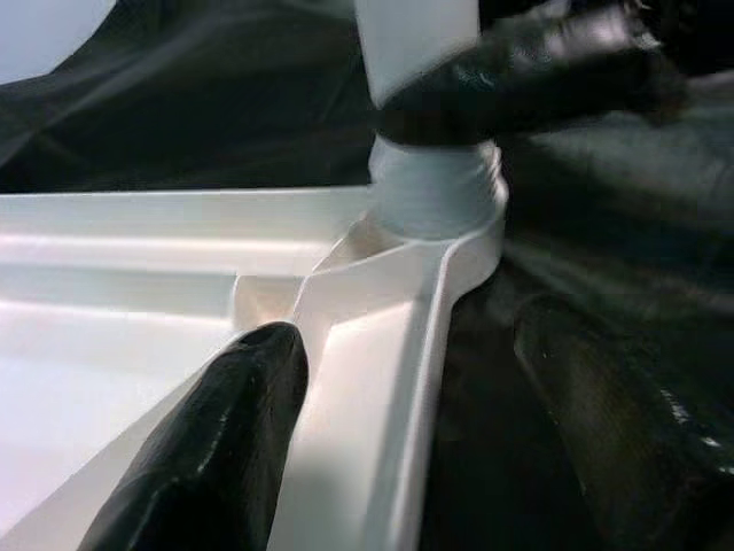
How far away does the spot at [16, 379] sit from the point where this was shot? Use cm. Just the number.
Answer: 21.4
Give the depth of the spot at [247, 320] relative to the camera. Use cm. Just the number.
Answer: 20.3
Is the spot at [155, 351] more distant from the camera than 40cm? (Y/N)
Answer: N
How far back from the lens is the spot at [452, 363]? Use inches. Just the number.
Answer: 7.6
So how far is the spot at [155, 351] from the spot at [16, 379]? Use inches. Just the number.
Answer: 2.7
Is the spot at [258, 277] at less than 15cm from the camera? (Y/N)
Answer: N
